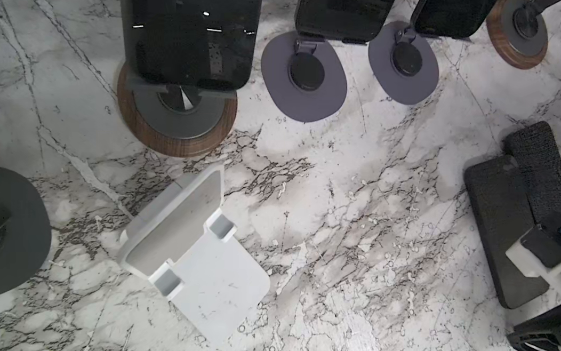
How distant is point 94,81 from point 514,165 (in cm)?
42.1

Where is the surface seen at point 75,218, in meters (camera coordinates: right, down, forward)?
(-0.149, 0.030, 0.259)

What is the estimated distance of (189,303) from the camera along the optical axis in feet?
0.87

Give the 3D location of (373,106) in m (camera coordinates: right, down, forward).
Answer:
(0.093, -0.063, 0.363)

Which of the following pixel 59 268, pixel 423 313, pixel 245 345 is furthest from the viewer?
pixel 423 313

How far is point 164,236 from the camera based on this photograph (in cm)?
18.3

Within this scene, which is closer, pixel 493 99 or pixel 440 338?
pixel 440 338

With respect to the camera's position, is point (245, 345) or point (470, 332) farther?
point (470, 332)

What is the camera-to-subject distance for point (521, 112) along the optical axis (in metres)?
0.43

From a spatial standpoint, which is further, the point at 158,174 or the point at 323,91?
the point at 323,91

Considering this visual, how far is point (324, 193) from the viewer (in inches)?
12.86

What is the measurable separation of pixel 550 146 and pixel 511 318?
193mm

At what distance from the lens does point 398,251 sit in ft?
1.11

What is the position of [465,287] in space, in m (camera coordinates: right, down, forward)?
(0.188, 0.107, 0.355)

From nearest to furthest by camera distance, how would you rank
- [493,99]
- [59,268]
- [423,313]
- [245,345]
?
1. [59,268]
2. [245,345]
3. [423,313]
4. [493,99]

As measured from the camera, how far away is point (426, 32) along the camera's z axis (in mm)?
321

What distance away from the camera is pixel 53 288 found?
0.806 ft

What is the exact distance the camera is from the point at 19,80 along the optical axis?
266mm

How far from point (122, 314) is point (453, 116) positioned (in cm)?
36.7

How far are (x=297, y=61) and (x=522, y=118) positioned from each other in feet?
0.94

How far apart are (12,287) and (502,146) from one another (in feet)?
1.56

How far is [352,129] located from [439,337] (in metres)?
0.20

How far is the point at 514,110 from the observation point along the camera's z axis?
0.43m
